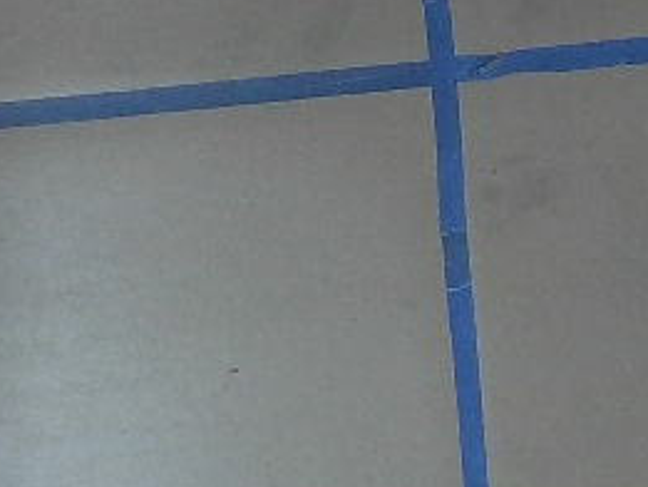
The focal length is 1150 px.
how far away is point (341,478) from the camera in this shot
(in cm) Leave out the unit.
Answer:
46
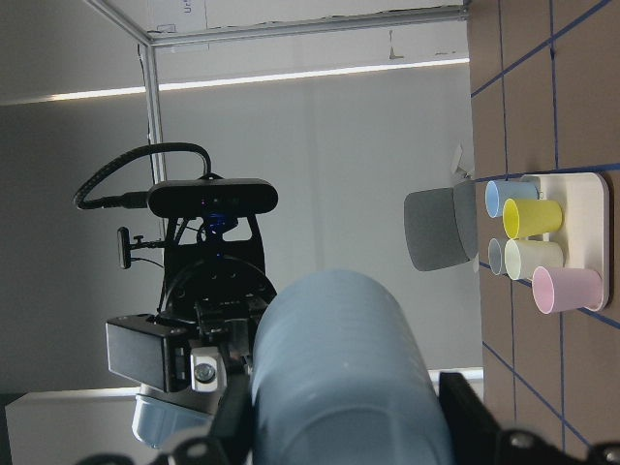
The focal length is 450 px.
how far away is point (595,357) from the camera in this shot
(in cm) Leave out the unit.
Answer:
74
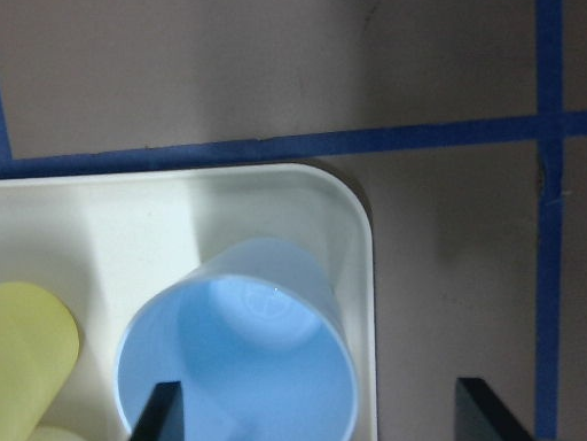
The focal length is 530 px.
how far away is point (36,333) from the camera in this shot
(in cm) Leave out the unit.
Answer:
23
